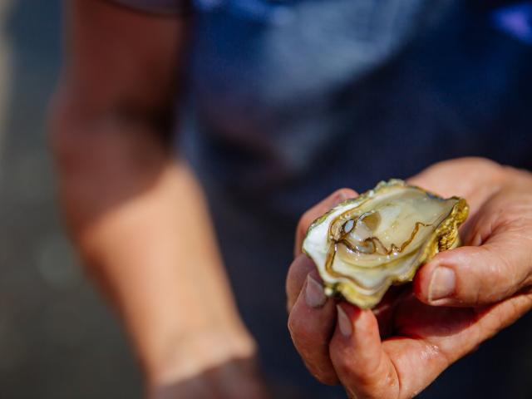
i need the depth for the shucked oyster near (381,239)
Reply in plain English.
The camera depth at the shucked oyster near (381,239) is 47 centimeters.
